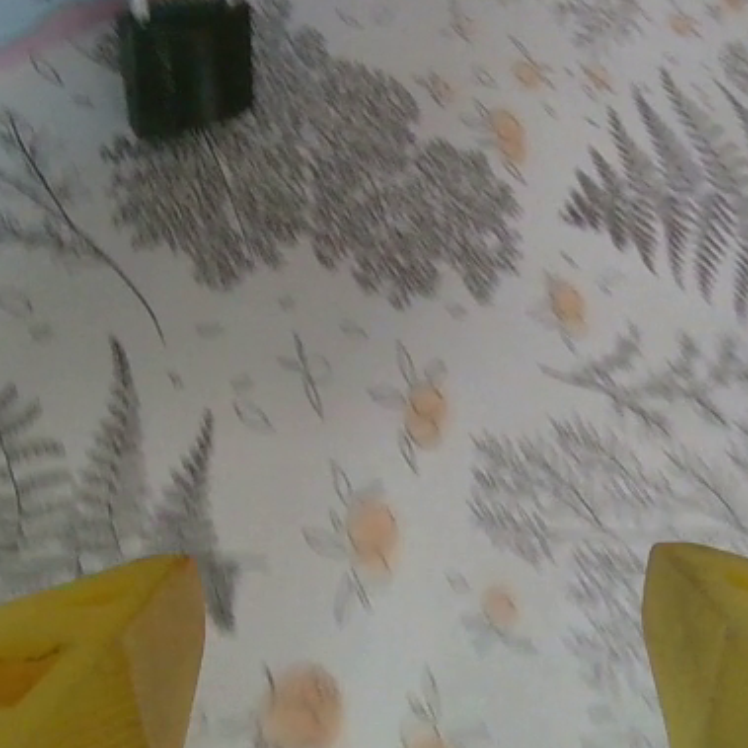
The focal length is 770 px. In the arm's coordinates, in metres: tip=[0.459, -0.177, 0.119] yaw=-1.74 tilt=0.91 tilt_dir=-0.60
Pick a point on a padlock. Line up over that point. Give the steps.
Padlock: pixel (186, 44)
Where the gripper would land: (222, 587)
Gap right in the picture ≈ -0.026 m
Gap up in the picture ≈ 0.120 m
Picture right, in the arm's axes = (cos(yaw), sin(yaw)) = (cos(-1.74), sin(-1.74)) = (-0.168, -0.986)
Picture up, in the arm's axes = (-sin(yaw), cos(yaw)) = (0.986, -0.168)
Move = gap right × picture right + gap up × picture up = -0.026 × (-0.168, -0.986) + 0.120 × (0.986, -0.168) = (0.123, 0.005) m
Goal = tip + move = (0.459, -0.177) + (0.123, 0.005) = (0.582, -0.172) m
Length of the move = √(0.123² + 0.005²) = 0.123 m
Lined up before moving (within 0.02 m)? 0.123 ≥ 0.02, so no
